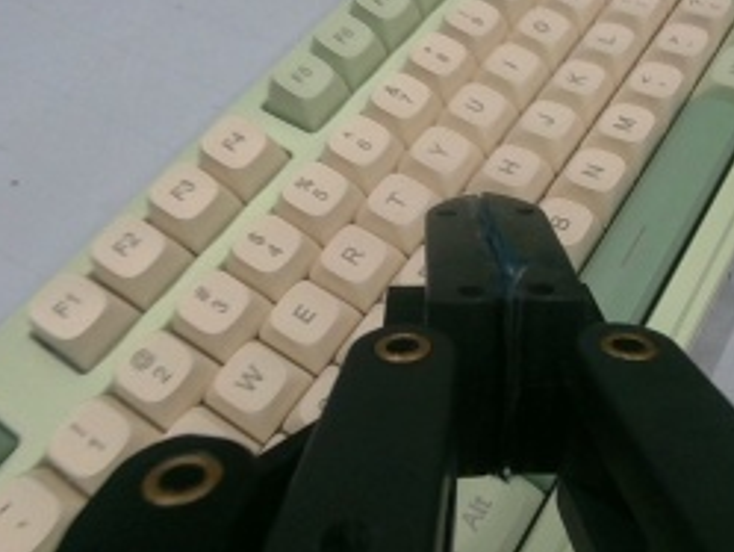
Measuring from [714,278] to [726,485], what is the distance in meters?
0.11

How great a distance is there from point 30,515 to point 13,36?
22.8 cm

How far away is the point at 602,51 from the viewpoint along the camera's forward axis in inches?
7.06

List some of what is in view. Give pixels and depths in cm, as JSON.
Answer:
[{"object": "letter keys", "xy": [352, 258], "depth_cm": 15.5}]

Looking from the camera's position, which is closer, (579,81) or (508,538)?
(508,538)

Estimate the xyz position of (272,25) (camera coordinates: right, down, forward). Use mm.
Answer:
(-36, -99, 262)

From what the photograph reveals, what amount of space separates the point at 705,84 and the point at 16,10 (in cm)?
28.2

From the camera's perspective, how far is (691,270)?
0.483ft

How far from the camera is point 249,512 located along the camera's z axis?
62 millimetres

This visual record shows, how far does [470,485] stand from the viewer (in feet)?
0.41

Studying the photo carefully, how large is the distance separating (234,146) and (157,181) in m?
0.02

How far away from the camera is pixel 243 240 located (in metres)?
0.16

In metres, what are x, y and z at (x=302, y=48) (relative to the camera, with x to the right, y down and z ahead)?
(-0.018, -0.067, 0.194)

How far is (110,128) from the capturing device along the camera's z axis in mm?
245

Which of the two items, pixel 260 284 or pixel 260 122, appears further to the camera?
pixel 260 122

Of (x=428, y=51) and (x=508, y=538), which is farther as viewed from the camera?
(x=428, y=51)

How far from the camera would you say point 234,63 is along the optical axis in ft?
0.83

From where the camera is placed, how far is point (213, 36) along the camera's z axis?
265 millimetres
